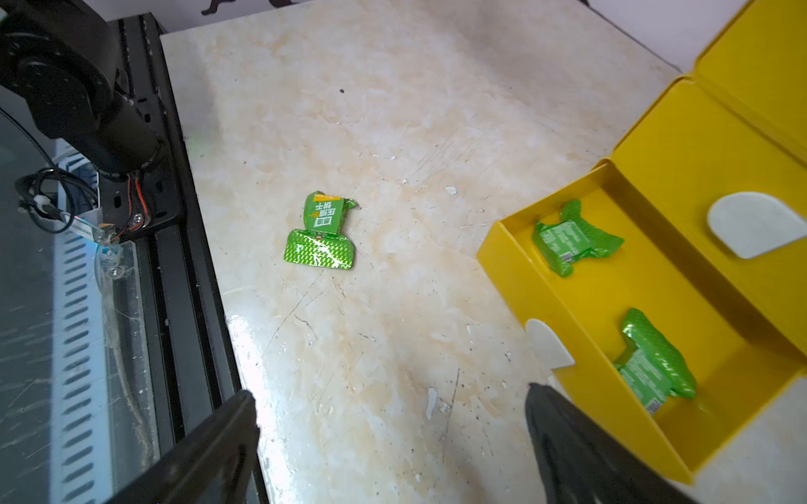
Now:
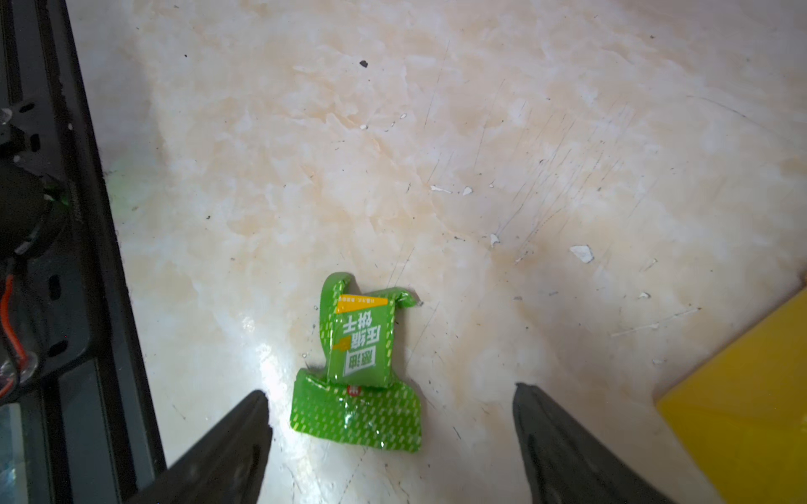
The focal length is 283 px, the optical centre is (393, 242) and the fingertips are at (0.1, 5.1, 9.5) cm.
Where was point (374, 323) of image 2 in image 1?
[332, 207]
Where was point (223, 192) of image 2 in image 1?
[254, 150]
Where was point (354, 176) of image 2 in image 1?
[330, 147]
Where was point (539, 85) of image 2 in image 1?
[442, 108]
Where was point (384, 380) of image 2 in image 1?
[335, 231]
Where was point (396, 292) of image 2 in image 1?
[346, 199]
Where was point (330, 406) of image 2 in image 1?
[305, 246]
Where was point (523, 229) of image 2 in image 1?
[421, 177]
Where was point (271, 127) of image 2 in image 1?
[284, 120]
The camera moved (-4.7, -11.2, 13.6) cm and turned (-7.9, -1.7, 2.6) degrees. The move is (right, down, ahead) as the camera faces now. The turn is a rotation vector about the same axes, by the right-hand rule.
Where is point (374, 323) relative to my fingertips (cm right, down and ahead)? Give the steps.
Match in image 1: (332, 207)
Lens distortion: small
With the camera's turn undone = (332, 207) rotated by (7.9, 1.7, -2.6) degrees = (337, 169)
Shift in y = 169 - 323 = -154 px
Pixels from centre = 169 - 242 = -73 px
Depth = (focal length * move down - pixels from centre * move ahead) / shift = (283 * (-11.2) - (-73) * 13.6) / (-154) = (-3169.6 - (-992.8)) / (-154) = -2176.8 / (-154) = 14.1 cm
Right of the camera ~ -0.9 cm
Down from the camera ~ 3.8 cm
Offset = (right, down, depth) - fingertips = (-0.9, 3.8, 14.1) - (0.1, 5.1, 9.5) = (-1.0, -1.3, 4.6) cm
Between the fingers? no
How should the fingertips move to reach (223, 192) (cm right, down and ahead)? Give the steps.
Match in image 1: (254, 150)
Lens distortion: small, but non-square pixels can throw off triangulation
Depth by eye ~ 19.7 cm
Right of the camera ~ -11.9 cm
Down from the camera ~ -3.3 cm
Offset = (right, down, depth) - fingertips = (-11.9, -3.3, 19.7) - (0.1, 5.1, 9.5) = (-12.0, -8.4, 10.2) cm
Between the fingers? no
